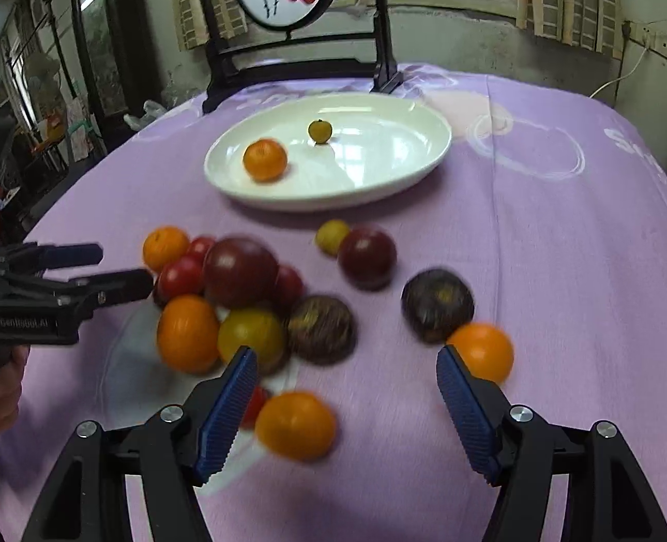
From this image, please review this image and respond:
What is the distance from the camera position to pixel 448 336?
0.546 feet

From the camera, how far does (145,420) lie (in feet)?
0.53

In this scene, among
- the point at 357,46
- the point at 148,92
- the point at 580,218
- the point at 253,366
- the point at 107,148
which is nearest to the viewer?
the point at 253,366

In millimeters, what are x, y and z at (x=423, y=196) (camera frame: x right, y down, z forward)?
(78, -65, 266)

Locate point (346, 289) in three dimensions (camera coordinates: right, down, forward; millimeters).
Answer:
(8, 12, 212)

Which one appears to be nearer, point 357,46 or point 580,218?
point 580,218

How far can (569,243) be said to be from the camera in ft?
0.66

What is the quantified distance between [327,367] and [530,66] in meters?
1.11

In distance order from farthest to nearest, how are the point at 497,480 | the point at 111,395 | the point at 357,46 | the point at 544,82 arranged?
1. the point at 357,46
2. the point at 544,82
3. the point at 111,395
4. the point at 497,480

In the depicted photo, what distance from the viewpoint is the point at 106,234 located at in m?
0.31

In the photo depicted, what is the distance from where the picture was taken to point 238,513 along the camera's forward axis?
122mm

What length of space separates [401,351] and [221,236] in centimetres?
18.1

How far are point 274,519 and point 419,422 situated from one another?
0.09 metres

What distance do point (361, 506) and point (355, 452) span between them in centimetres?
2.9

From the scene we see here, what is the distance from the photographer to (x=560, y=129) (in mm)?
311

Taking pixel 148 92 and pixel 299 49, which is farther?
pixel 148 92

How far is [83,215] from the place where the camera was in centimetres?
35.1

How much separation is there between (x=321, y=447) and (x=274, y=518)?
4.9 centimetres

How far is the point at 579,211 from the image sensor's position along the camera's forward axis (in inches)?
8.64

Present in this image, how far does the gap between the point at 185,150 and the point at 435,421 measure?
1.498ft

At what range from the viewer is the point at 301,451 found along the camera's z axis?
0.13m

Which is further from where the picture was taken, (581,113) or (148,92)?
(148,92)

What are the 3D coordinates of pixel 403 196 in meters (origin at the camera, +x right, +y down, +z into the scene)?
(0.060, -0.065, 0.269)
